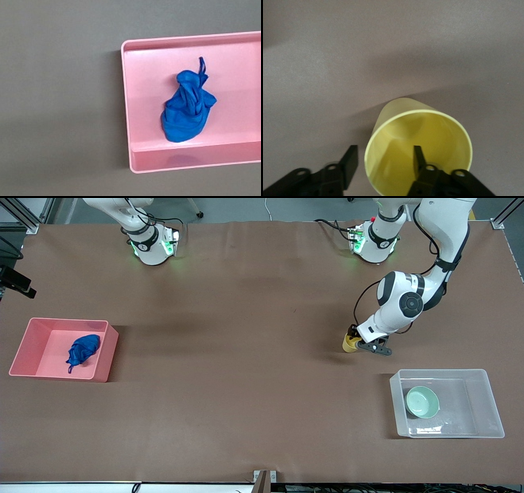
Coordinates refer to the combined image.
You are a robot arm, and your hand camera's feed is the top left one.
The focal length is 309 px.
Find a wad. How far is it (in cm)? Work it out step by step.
Position in the image: (187, 109)
Opposite edges: (173, 141), (205, 68)
Size in the image = sqrt((205 - 173)^2 + (141 - 68)^2) = 80 px
Physical size ≈ 16.5 cm
Distance from the camera = focal length * physical size / size in the image = 309 * 16.5 / 80 = 63.7 cm
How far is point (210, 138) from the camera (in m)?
0.663
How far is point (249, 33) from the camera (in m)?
0.532
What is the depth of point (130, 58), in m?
0.629
